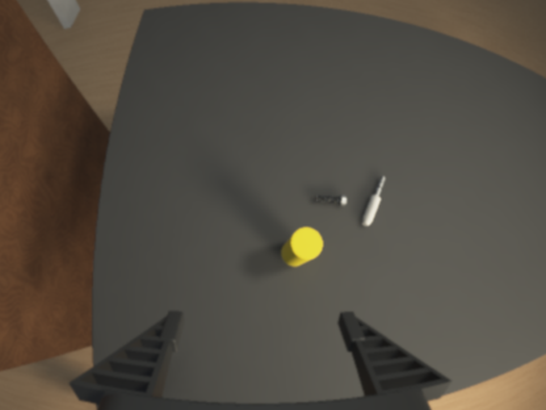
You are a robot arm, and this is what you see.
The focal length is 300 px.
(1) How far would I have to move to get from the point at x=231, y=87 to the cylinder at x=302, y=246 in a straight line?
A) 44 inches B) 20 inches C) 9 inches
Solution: C)
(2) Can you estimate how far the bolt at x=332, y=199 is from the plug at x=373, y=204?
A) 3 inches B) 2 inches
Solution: B)
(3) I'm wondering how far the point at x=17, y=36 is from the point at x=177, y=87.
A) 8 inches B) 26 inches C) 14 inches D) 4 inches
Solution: C)
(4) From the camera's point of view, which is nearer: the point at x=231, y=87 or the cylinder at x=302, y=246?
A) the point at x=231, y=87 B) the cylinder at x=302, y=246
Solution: B)
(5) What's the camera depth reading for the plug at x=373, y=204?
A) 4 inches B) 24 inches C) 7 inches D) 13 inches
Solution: D)
